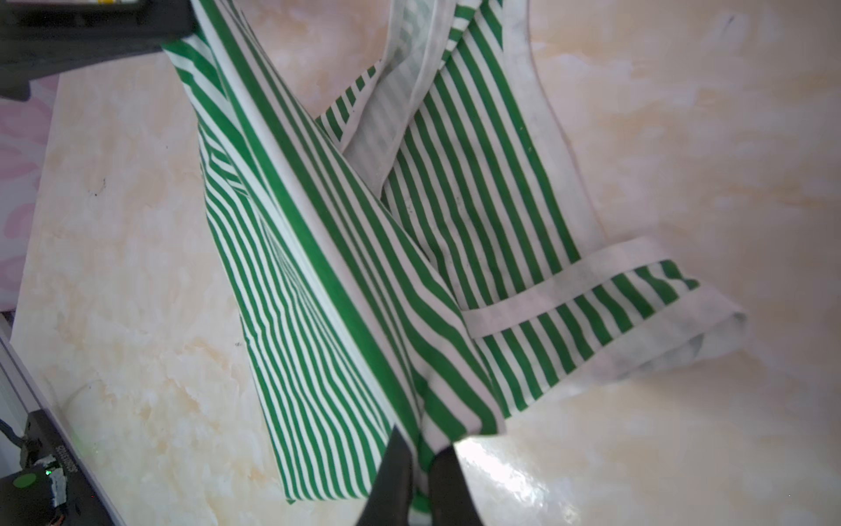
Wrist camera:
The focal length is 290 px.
(1) Would the gripper still be short of the striped cloth seen at 457,276 after advancing 4 inches in the direction it points? Reply YES or NO.
Solution: NO
(2) Check whether the striped cloth seen at 457,276 lies right of the TCP. Reply YES or NO.
Solution: YES
